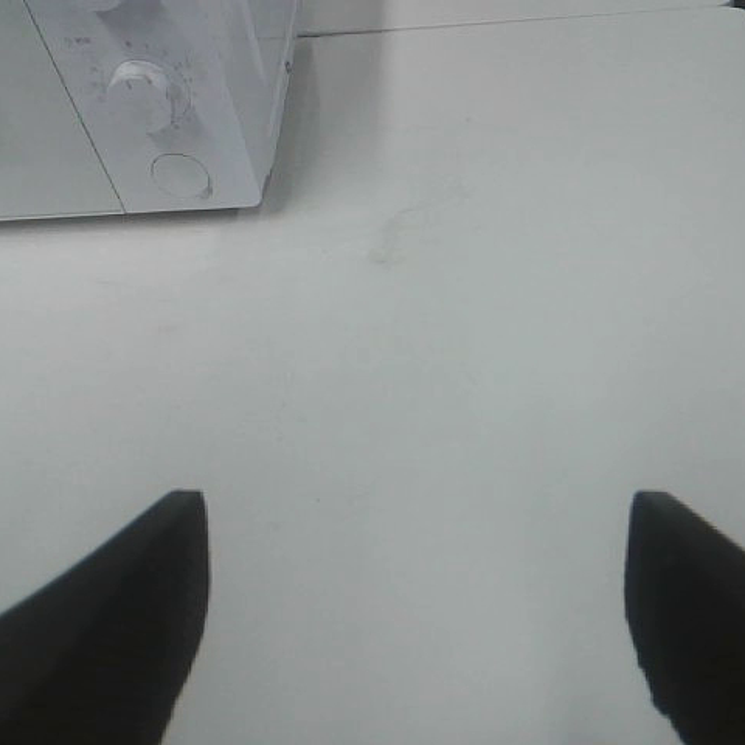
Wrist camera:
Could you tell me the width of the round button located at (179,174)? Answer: Roughly 0.04 m.
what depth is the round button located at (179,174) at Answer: Somewhere near 0.50 m.
